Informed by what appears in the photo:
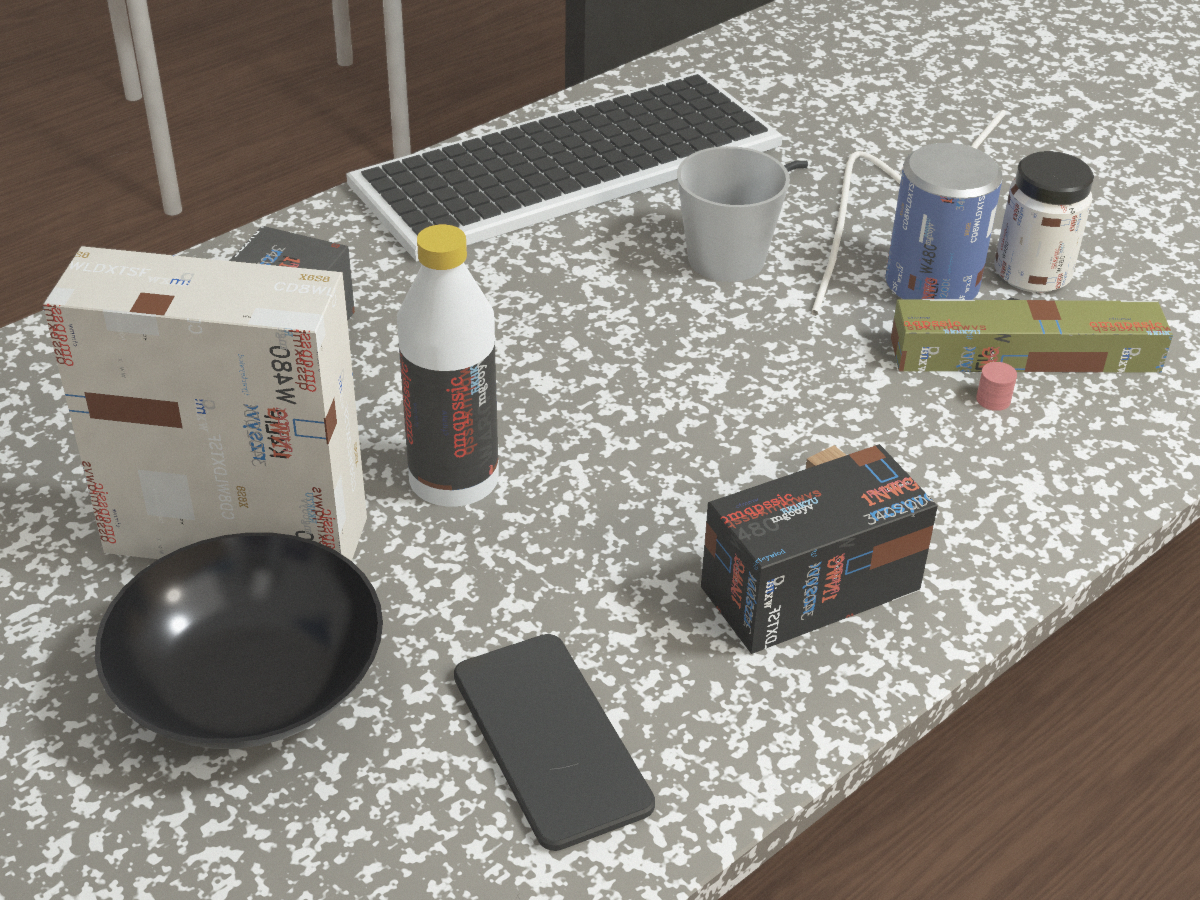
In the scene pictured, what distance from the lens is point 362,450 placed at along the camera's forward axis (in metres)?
1.175

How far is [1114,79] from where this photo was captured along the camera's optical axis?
1.590 meters

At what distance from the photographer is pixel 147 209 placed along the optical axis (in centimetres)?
269.3

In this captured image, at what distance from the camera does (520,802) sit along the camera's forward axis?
945 mm

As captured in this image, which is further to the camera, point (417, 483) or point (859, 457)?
point (417, 483)

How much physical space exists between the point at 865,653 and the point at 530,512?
0.799 feet

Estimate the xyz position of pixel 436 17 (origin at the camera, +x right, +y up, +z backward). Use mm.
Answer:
(-310, 821, -3200)

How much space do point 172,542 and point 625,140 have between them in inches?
22.92

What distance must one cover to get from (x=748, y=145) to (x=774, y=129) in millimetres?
35

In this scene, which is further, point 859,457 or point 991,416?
point 991,416

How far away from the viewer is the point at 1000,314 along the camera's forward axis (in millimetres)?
1246

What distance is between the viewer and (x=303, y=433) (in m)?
0.999

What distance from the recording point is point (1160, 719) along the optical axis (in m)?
1.945

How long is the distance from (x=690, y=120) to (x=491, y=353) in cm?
49.4

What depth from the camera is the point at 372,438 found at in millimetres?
1185

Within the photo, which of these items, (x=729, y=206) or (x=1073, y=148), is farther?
(x=1073, y=148)

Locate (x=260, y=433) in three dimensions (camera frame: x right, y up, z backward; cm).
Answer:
(-20.2, 1.0, -100.4)

